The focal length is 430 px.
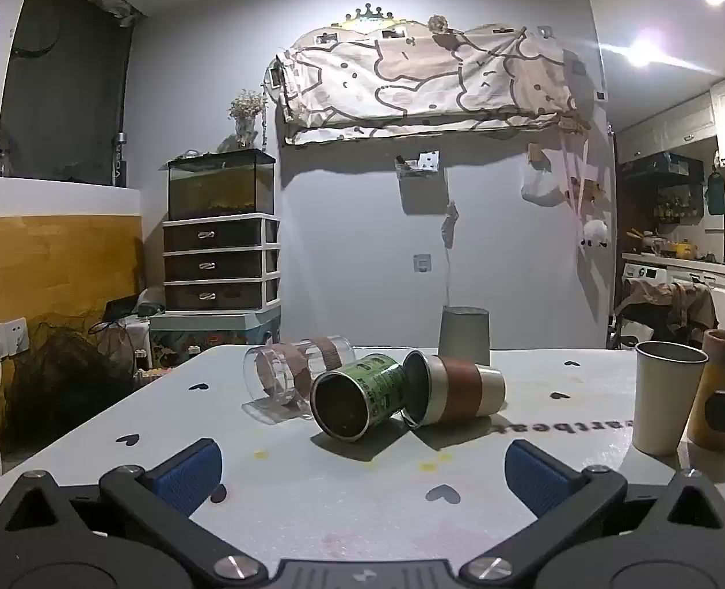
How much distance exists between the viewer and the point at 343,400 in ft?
1.468

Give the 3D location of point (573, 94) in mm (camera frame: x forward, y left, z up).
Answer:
(1216, -702, 697)

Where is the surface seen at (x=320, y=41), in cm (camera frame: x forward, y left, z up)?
(131.1, 14.3, 89.1)

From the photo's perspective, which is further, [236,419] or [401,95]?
[401,95]

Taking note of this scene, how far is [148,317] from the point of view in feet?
4.090

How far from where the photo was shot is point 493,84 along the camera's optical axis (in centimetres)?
124.3

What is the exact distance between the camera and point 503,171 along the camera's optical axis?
130.6 centimetres

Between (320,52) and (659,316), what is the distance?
1474 millimetres

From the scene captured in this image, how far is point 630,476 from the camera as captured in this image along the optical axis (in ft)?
1.028

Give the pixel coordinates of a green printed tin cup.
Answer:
(359, 404)

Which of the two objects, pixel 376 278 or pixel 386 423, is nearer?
pixel 386 423

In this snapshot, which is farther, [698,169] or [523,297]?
[698,169]

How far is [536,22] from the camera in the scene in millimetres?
1215

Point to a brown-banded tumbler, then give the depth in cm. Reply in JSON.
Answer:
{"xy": [454, 389], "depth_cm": 42.8}

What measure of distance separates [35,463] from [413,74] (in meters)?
1.397

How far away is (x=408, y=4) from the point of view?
126.4 cm

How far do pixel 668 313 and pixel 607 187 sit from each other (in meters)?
0.486

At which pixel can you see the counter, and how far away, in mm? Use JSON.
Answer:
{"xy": [77, 458], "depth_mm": 354}

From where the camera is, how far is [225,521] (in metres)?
0.282

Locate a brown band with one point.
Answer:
(301,378)

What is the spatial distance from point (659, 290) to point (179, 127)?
1.800 metres
